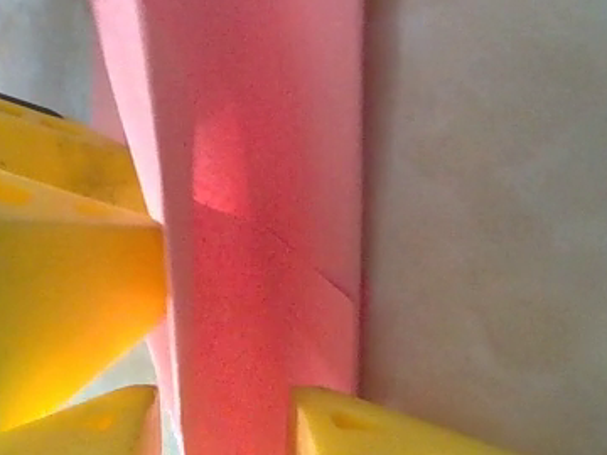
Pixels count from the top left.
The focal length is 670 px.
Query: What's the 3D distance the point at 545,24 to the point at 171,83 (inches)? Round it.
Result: Roughly 3 inches.
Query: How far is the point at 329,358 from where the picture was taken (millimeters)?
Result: Roughly 109 millimeters.
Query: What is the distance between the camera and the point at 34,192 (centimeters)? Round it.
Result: Roughly 9 centimeters.
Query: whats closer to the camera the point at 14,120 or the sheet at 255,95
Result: The sheet at 255,95.
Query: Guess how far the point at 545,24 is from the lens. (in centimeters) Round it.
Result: Roughly 8 centimeters.
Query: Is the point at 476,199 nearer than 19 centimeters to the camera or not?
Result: Yes.
